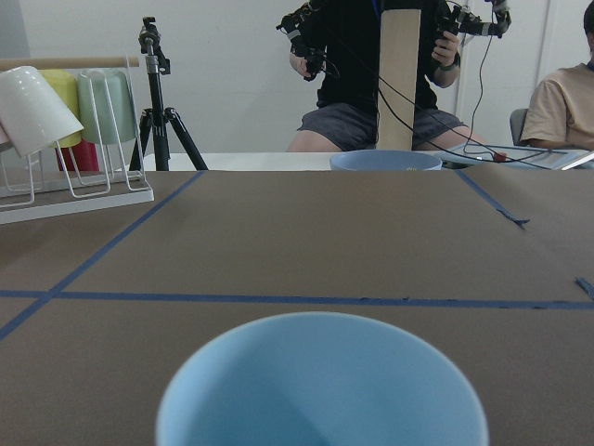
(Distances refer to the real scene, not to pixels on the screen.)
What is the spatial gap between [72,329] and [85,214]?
25.2 centimetres

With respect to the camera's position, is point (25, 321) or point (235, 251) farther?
point (235, 251)

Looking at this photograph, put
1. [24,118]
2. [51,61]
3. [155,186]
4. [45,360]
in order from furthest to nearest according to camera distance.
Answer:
1. [155,186]
2. [51,61]
3. [24,118]
4. [45,360]

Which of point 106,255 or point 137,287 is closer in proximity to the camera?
point 137,287

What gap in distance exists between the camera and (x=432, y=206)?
19.04 inches

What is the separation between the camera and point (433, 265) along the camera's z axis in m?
0.350

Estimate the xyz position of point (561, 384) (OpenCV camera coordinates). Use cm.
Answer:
(13.6, 8.1, 22.1)

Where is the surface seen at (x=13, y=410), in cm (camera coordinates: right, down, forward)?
(-14.4, 9.3, 21.7)

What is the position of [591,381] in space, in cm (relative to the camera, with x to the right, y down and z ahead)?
(15.2, 8.0, 22.1)

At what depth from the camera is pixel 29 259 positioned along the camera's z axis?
0.387 metres

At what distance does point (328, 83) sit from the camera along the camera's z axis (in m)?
1.548

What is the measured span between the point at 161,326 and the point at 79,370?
0.177 ft

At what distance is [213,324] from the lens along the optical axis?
0.283 m

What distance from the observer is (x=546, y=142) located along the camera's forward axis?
4.730 feet

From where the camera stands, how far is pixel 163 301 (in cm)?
31.2

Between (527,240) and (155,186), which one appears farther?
(155,186)

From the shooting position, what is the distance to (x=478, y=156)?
1040mm

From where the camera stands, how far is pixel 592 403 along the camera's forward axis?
0.207 meters

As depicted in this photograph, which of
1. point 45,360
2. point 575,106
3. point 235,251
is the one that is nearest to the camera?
point 45,360

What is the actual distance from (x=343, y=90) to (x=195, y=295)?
132.2 centimetres

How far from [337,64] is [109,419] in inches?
56.89

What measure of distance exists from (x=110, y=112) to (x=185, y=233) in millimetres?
215

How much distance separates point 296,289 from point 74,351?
0.150 m
